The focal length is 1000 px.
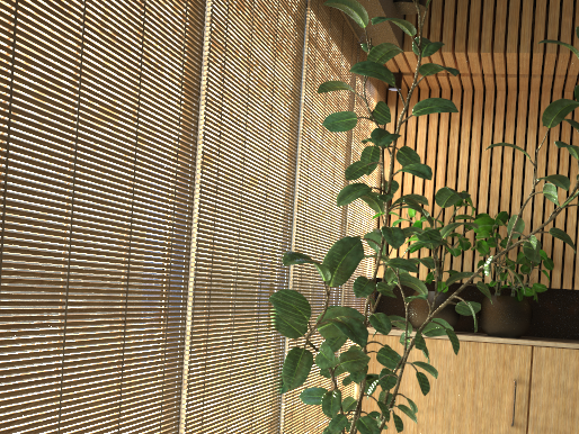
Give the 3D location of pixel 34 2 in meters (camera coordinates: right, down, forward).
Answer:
(-0.55, -0.46, 2.21)

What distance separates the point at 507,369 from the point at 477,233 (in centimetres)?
116

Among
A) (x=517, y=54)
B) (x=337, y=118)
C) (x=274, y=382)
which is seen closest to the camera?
(x=274, y=382)

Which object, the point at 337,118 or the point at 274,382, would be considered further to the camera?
the point at 337,118

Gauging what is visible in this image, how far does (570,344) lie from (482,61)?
1.95 meters

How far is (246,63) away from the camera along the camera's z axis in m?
3.85

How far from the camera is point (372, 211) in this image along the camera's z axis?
23.7ft

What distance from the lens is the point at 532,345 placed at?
6639 millimetres

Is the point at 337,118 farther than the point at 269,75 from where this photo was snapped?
Yes

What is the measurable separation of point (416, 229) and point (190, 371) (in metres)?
2.72

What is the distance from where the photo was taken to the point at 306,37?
16.0 ft

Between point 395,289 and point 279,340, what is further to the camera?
point 395,289

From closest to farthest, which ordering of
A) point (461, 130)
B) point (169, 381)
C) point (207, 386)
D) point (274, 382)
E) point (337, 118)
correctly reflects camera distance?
point (169, 381)
point (207, 386)
point (274, 382)
point (337, 118)
point (461, 130)

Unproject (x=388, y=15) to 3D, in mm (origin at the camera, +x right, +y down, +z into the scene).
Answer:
(559, -1137, 5760)

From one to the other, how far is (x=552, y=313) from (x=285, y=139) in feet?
11.9

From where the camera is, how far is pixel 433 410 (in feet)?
22.0

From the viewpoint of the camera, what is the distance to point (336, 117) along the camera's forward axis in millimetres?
4912

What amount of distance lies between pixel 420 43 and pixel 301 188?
99cm

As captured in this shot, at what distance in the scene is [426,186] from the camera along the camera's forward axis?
294 inches

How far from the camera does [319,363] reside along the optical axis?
4.50 metres

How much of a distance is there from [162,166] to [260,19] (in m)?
1.22

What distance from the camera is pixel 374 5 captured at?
548 centimetres

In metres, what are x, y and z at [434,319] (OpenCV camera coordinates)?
(0.77, 0.55, 5.26)
